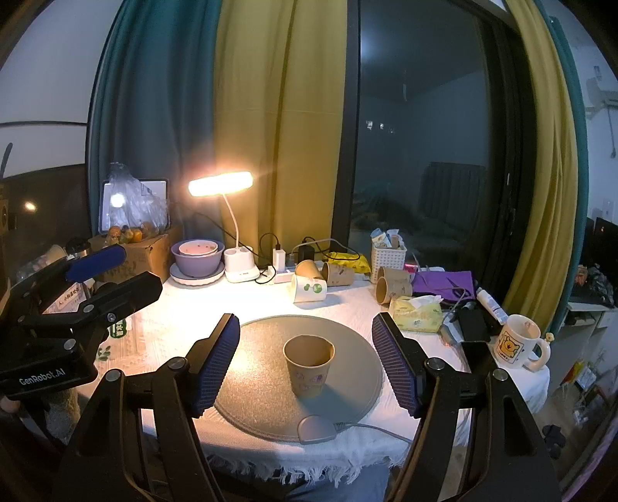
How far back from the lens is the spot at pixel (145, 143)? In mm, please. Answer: around 589 mm
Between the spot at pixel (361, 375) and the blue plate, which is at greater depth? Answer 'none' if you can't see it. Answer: none
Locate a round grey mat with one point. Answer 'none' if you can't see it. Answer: (348, 340)
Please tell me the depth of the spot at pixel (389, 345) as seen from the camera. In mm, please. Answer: around 93 mm
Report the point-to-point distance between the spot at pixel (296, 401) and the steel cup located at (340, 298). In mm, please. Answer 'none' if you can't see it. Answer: none
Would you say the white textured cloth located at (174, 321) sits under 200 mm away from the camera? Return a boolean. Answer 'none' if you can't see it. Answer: false
